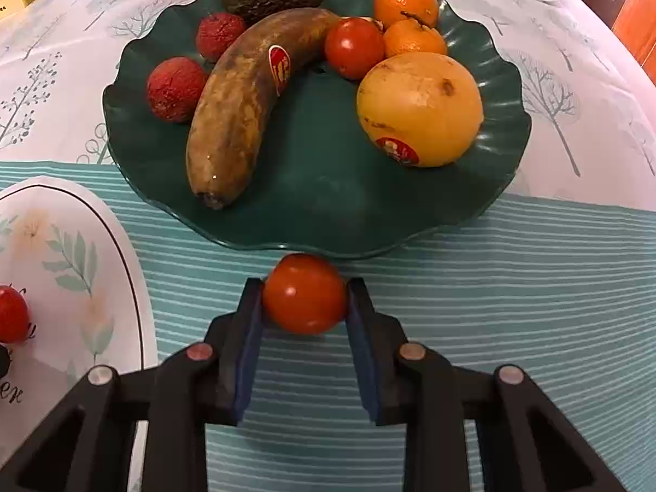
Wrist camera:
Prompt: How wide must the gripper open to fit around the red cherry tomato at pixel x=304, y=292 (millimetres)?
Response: Looks like 28 millimetres.

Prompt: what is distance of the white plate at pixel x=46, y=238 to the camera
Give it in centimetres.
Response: The depth is 13.9 centimetres.

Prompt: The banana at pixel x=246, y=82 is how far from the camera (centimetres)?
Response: 13.4 centimetres.

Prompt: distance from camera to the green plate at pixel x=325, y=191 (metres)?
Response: Depth: 0.144 metres.

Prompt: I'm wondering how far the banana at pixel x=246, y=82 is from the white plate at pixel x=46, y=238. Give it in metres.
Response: Roughly 0.134 metres.

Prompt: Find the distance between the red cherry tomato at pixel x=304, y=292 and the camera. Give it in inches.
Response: Close to 4.2 inches.

